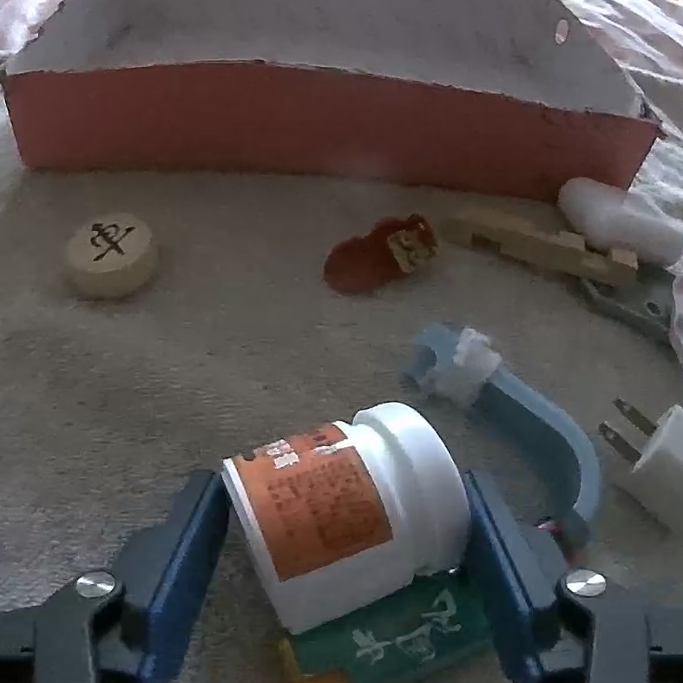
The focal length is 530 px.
For the orange label near 311,495, the width is 23 mm.
The camera depth at the orange label near 311,495 is 95 mm.
